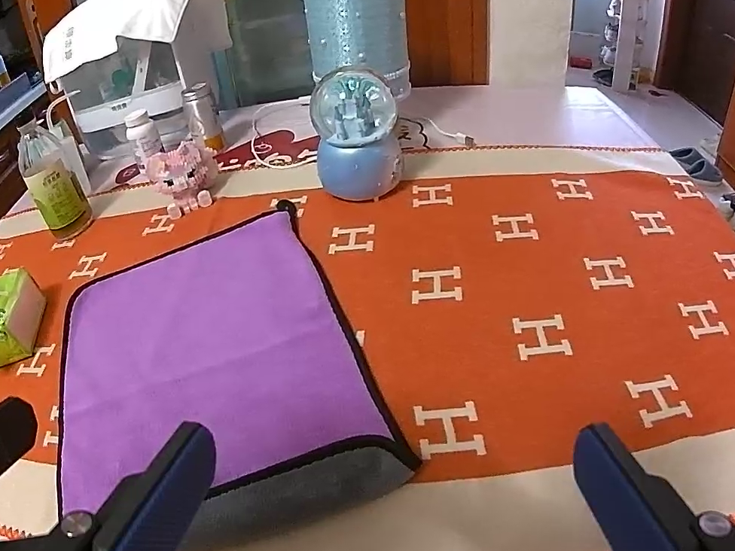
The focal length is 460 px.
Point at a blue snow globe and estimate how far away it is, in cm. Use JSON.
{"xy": [352, 105], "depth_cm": 47.4}
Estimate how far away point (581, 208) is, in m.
0.50
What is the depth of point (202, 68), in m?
0.67
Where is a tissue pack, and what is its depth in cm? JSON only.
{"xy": [5, 333], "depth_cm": 35.8}
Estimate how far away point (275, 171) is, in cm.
60.3
